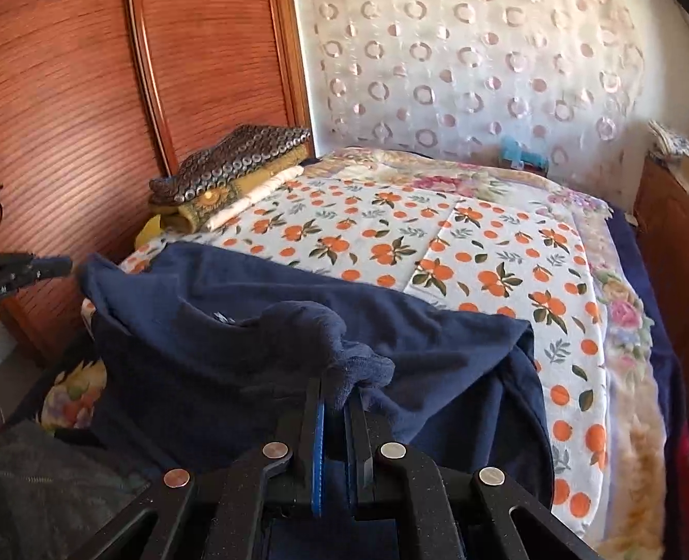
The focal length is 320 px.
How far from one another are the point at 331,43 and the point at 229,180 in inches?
86.31

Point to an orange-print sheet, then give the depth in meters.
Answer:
[438,245], 0.385 meters

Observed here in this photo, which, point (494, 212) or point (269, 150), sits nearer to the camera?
point (494, 212)

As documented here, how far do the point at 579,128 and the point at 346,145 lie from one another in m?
1.81

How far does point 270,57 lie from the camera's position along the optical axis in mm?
1166

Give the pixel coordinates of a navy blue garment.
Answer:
[231, 369]

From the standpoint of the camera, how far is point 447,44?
169.1 cm

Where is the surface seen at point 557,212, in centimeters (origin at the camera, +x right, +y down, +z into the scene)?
(85.9, -28.8, 107.6)

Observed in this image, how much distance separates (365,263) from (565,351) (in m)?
0.23

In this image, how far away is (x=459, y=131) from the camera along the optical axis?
2.06 metres

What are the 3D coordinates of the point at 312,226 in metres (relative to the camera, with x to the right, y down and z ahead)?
(-0.045, -0.076, 0.451)

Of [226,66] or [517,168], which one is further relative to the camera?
[517,168]

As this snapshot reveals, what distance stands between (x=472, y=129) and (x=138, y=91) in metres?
2.07

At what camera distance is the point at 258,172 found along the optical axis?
0.58m

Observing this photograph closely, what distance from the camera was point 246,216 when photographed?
0.51m

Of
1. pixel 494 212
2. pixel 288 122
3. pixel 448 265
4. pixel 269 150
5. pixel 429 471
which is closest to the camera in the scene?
pixel 429 471

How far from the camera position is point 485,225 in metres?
0.43

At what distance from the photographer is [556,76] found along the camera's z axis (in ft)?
4.79

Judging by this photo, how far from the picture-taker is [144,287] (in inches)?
8.33

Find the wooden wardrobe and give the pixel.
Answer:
(50, 110)
